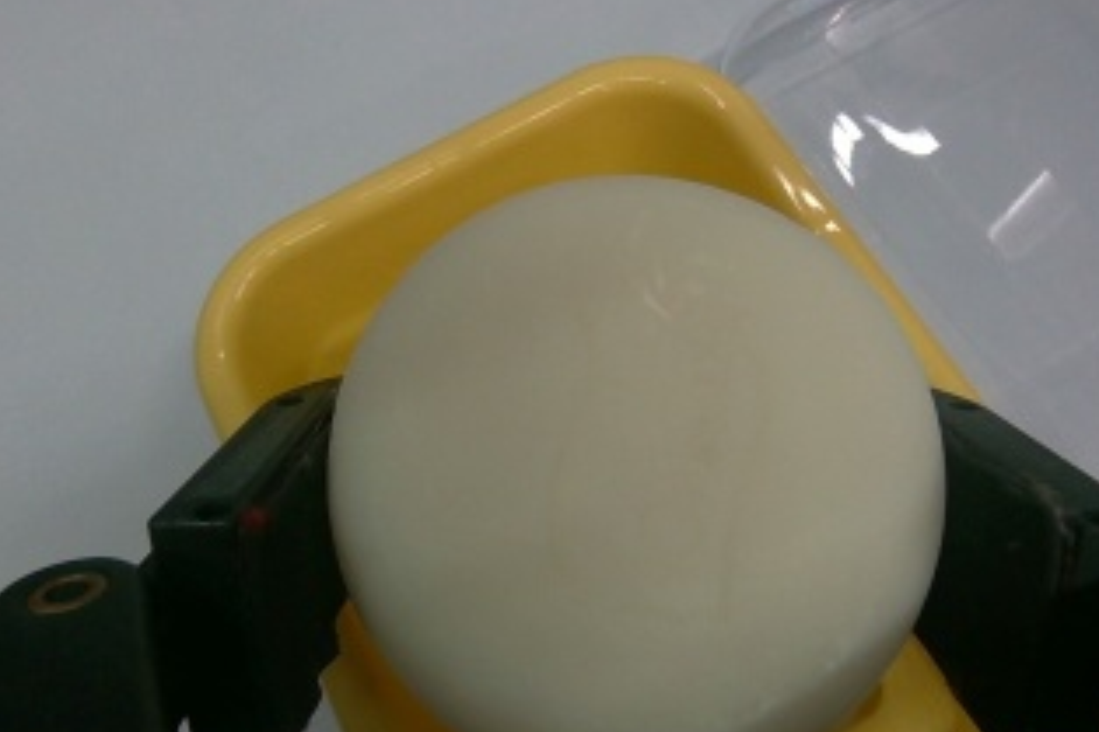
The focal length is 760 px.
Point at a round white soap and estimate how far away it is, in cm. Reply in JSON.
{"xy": [635, 453], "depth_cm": 6.9}
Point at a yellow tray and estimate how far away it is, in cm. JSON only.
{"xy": [642, 117], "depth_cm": 11.7}
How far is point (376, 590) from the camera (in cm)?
7.1
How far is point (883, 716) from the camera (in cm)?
11.6
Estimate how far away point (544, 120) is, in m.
0.111
